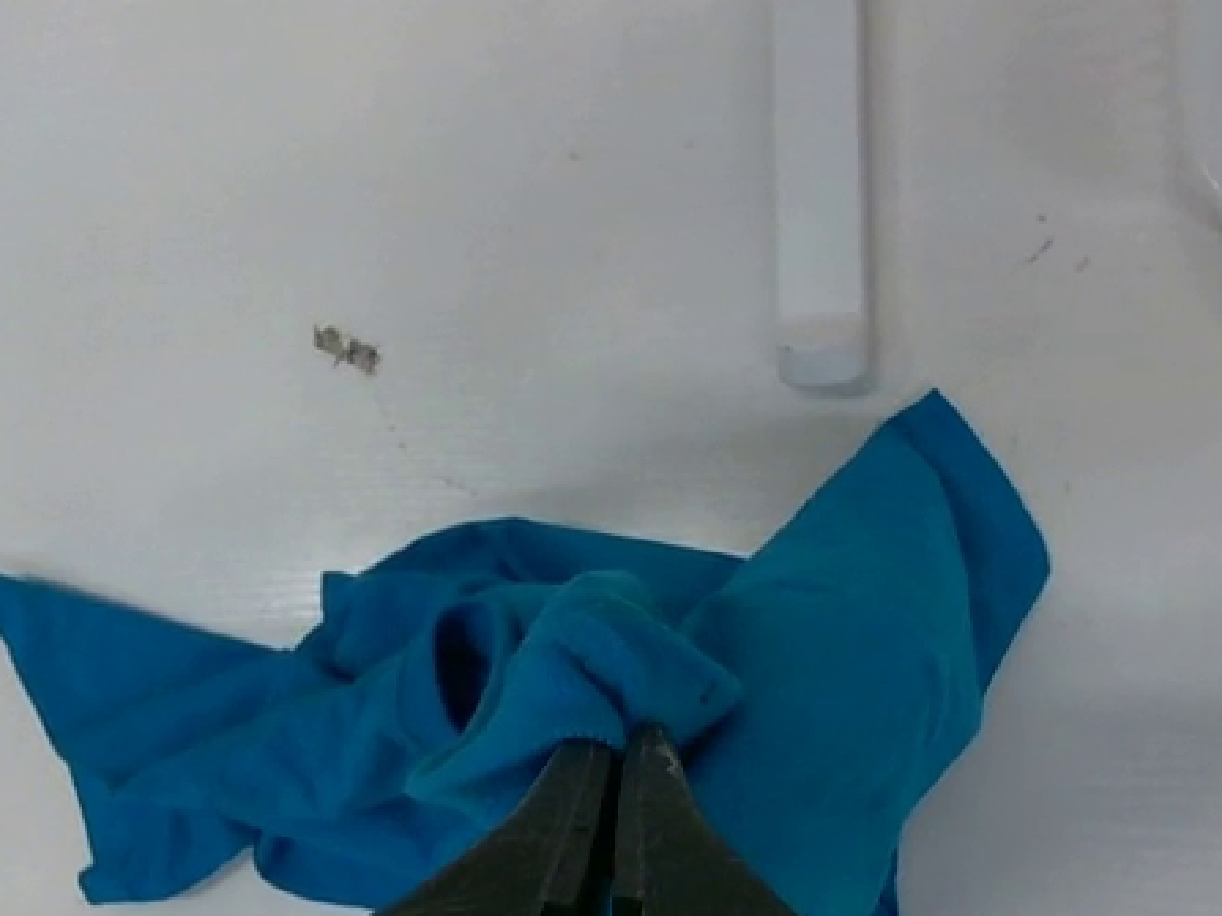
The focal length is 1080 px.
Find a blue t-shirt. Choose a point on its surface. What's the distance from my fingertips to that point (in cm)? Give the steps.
Where the fingertips would meet: pixel (621, 748), depth ≈ 14.9 cm
Blue t-shirt: pixel (832, 646), depth ≈ 20.1 cm
Ahead = object depth − fingertip depth = 20.1 − 14.9 = 5.2 cm
Right of the fingertips ≈ 3.7 cm
Down from the fingertips ≈ -1.2 cm
Distance = √(ahead² + right² + down²) = √(5.2² + 3.7² + (-1.2)²) = 6.5 cm
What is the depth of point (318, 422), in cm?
42.2
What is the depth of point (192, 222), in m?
0.435
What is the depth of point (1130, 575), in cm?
35.9
